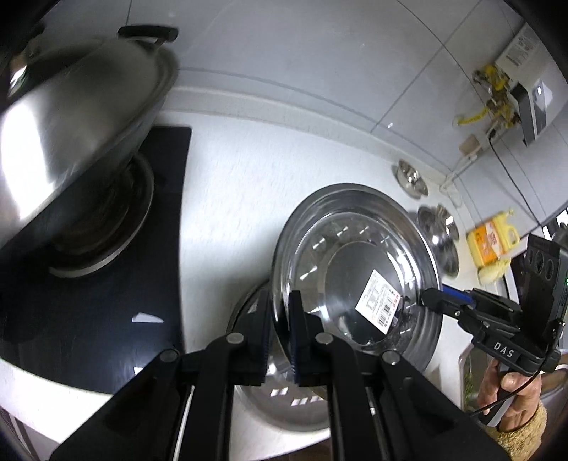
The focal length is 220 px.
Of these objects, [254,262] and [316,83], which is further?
[316,83]

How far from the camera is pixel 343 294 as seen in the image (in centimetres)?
14.5

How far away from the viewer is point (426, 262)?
0.551ft

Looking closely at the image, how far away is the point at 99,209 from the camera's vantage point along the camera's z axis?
6.61 inches

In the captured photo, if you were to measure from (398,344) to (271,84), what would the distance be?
0.42m

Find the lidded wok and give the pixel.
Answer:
(78, 135)

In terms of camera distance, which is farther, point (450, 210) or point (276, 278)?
point (450, 210)

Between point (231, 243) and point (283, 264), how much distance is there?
0.457 feet

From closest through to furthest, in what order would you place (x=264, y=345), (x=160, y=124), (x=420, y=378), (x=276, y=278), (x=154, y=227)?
(x=420, y=378)
(x=264, y=345)
(x=276, y=278)
(x=154, y=227)
(x=160, y=124)

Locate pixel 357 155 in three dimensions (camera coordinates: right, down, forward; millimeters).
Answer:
(176, -193, 460)

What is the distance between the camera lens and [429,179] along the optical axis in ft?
2.15

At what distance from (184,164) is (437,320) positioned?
0.33 m

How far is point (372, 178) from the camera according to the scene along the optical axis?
1.443ft

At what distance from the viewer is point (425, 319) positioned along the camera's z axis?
0.15 meters

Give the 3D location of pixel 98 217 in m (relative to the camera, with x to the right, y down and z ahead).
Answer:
(-0.190, -0.023, 0.166)

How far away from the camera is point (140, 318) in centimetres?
15.8

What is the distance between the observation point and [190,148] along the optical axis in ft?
0.90

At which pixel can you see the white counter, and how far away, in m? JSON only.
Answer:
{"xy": [231, 199], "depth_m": 0.264}

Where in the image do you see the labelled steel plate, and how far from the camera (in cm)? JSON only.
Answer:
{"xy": [355, 270], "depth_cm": 15.4}

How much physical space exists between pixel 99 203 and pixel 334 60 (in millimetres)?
415
